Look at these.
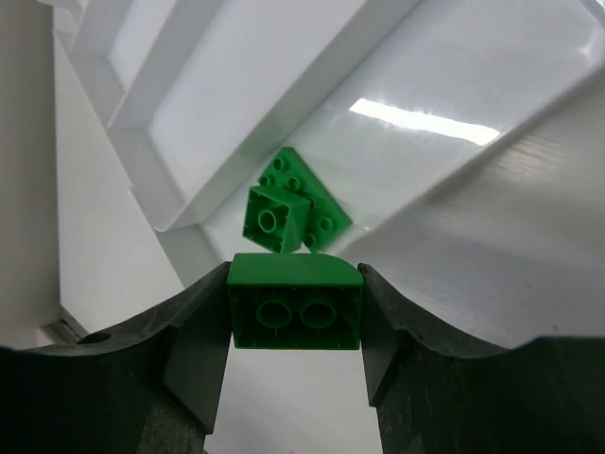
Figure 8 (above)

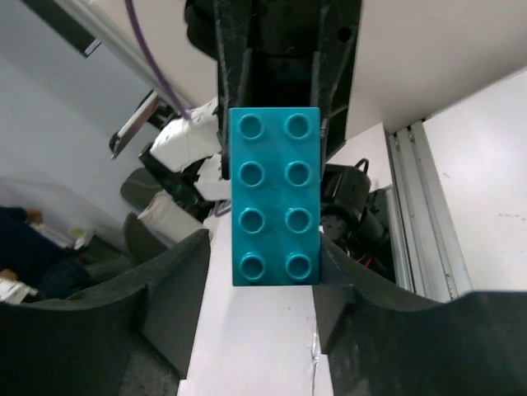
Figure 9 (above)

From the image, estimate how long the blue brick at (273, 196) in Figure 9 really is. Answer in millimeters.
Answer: Approx. 61 millimetres.
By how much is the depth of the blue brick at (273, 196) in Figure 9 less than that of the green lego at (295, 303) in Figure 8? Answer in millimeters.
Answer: 20 millimetres.
